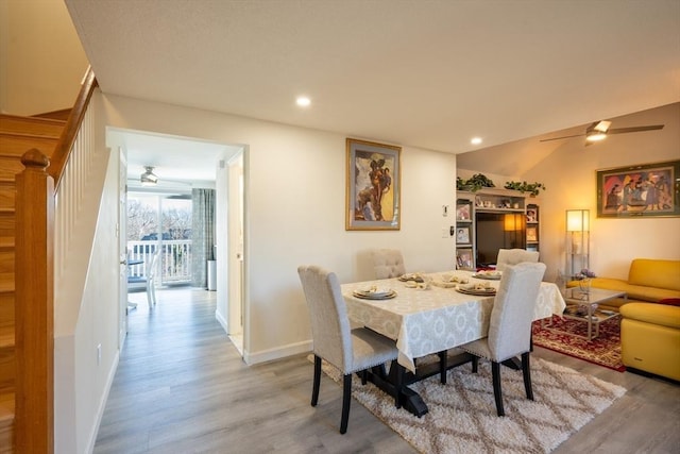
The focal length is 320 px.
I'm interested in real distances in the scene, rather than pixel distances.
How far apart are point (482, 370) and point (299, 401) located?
1.64 m

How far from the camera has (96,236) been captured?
2082 millimetres

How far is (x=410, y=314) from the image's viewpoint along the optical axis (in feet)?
6.38

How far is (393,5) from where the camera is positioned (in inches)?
61.1

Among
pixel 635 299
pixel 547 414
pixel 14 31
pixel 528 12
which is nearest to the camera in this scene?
pixel 528 12

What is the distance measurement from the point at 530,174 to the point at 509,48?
541cm

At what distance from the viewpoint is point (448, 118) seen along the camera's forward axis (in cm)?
320

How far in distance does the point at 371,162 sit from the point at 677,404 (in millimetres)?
3322

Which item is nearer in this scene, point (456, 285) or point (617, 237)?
point (456, 285)

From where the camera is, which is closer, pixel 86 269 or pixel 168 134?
pixel 86 269

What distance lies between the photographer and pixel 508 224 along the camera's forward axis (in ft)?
18.5

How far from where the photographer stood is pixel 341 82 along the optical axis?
2.39 m

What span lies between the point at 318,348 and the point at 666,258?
223 inches

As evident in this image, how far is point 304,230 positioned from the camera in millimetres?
3439

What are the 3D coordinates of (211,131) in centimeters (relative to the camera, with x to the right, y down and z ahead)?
(-117, -87, 295)

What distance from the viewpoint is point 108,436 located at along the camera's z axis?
6.61 ft

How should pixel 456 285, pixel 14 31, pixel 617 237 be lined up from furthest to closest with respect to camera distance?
pixel 617 237
pixel 14 31
pixel 456 285

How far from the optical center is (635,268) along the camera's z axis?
4895 mm

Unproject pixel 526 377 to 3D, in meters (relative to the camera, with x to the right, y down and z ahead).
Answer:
(1.36, 1.10, 2.36)

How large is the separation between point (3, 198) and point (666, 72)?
460cm

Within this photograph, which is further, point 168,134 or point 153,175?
point 153,175

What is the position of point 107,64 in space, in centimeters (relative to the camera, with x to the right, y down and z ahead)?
(-150, -105, 208)

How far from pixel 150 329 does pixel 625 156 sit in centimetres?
763
